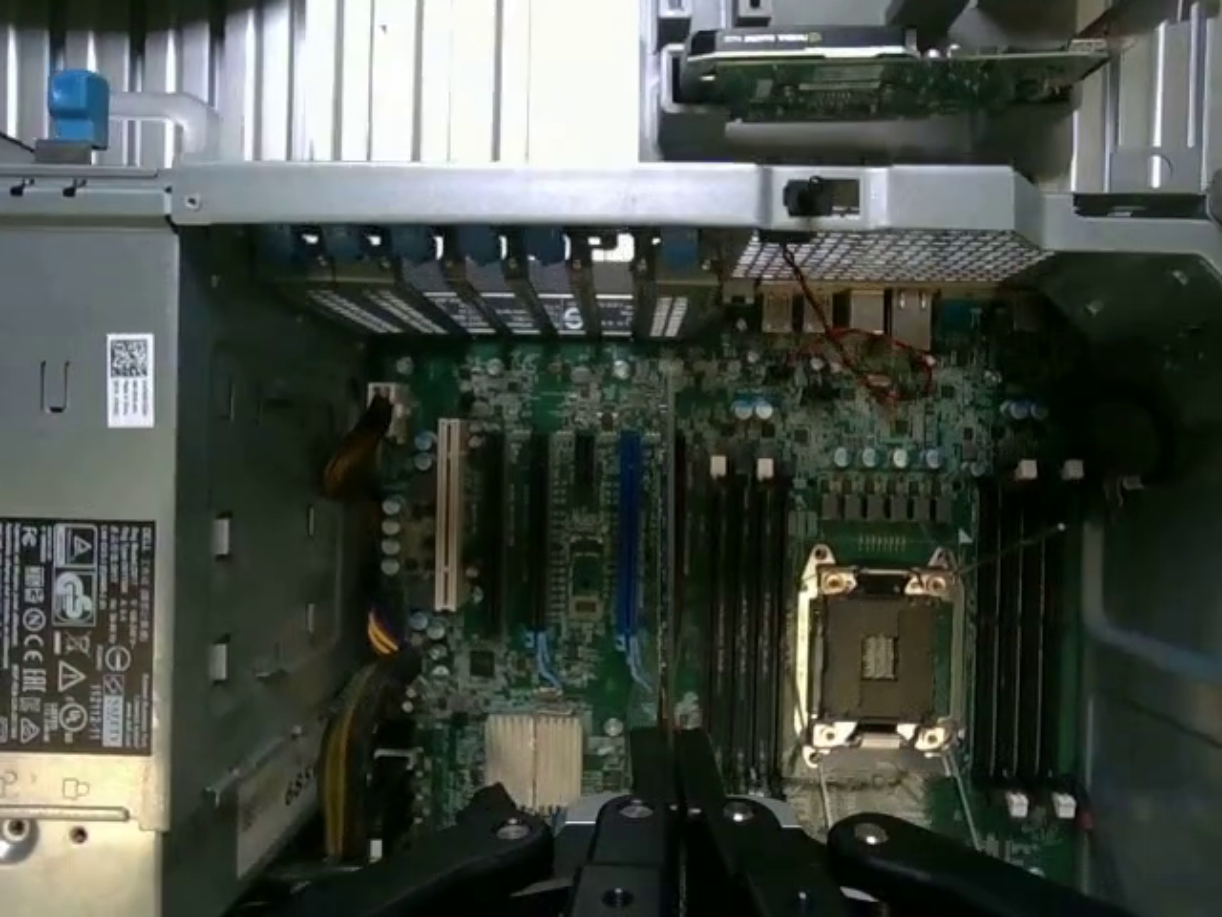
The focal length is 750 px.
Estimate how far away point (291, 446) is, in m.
0.275
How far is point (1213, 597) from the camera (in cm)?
26.3
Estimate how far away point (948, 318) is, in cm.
33.8
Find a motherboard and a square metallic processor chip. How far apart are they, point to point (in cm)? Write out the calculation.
Motherboard: pixel (749, 533), depth ~ 34.4 cm
Square metallic processor chip: pixel (875, 639), depth ~ 34.5 cm
Gap across the image ~ 7.6 cm
Depth gap = 34.5 - 34.4 = 0.1 cm
Straight-line distance = sqrt(gap across the image**2 + depth gap**2) = sqrt(7.6**2 + 0.1**2) = 7.6 cm
